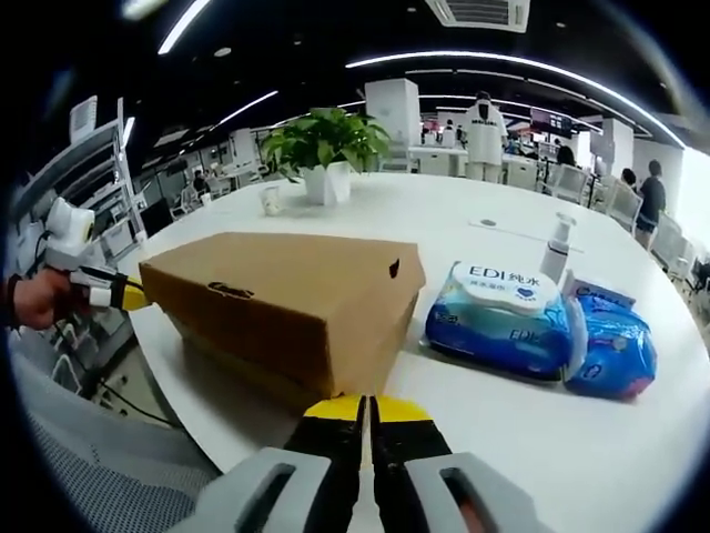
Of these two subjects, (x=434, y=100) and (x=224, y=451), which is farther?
(x=434, y=100)

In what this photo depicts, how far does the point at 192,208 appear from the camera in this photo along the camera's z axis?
3630mm

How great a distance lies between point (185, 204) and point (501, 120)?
548.7 cm

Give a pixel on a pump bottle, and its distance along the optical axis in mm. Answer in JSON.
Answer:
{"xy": [555, 261], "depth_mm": 210}

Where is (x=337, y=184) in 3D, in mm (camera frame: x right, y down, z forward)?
(-88, -303, 648)

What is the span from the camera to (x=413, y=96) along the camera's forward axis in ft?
13.102

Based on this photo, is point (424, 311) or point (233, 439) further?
point (424, 311)

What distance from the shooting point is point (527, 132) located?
3850 millimetres

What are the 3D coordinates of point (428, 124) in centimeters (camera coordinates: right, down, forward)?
(148.1, -392.6, 455.7)

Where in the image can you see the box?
(290,304)

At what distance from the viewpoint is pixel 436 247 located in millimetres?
396

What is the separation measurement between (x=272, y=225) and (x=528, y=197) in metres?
0.911

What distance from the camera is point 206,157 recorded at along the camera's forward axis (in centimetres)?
409.2

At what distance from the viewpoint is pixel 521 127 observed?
3.874m

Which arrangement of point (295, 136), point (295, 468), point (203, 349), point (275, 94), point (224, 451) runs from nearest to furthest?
point (295, 468) → point (224, 451) → point (203, 349) → point (295, 136) → point (275, 94)

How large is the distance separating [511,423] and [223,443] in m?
0.249

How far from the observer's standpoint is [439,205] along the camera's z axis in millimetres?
590

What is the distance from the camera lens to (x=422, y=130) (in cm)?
459.3

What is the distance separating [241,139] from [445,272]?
257.32 inches
